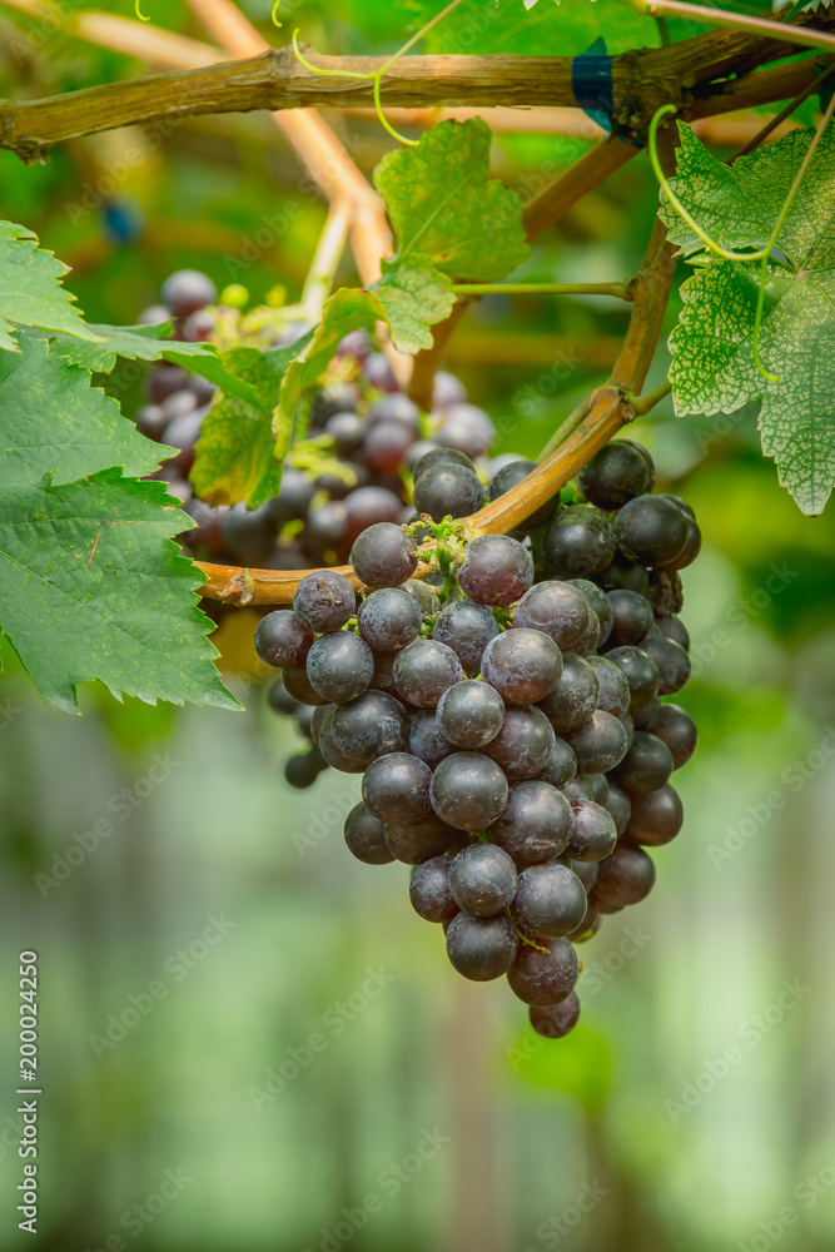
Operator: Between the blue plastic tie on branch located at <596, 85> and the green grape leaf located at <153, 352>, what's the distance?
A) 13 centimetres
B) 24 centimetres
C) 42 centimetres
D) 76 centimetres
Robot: A)
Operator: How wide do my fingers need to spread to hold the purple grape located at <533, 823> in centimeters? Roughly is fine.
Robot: 2 centimetres
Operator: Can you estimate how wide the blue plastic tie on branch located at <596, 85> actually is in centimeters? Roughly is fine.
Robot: 1 centimetre
